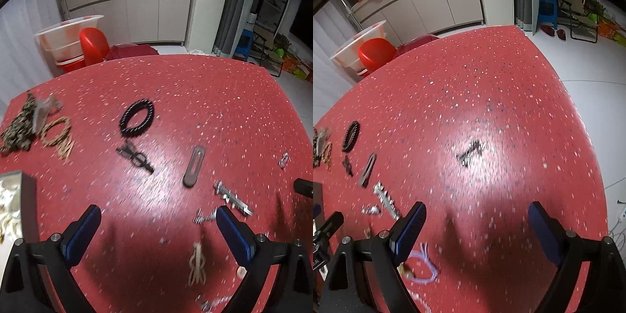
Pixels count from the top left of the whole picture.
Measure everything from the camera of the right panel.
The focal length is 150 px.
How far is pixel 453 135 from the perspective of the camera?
18.1 centimetres

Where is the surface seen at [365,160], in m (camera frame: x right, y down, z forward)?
(-0.174, 0.004, 0.203)

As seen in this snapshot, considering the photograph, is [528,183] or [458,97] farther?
[458,97]

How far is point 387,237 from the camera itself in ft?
0.218

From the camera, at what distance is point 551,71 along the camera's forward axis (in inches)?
7.09

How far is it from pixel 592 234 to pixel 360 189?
0.343 meters

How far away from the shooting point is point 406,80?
231 mm

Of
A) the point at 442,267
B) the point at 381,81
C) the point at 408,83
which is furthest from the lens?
the point at 381,81

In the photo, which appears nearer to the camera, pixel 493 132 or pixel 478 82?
pixel 493 132

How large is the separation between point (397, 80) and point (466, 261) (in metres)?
0.317

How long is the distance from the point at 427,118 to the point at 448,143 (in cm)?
5.2

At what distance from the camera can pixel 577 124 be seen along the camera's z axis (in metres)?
0.154

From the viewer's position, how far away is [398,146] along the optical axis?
0.194m

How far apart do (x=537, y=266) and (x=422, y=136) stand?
8.51 inches

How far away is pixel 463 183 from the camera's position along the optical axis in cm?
16.3

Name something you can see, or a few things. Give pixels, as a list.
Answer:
- lilac cord [423, 267]

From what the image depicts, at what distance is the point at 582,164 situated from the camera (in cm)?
14.1

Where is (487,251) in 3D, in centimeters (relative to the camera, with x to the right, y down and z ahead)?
(1.9, 10.4, 13.8)
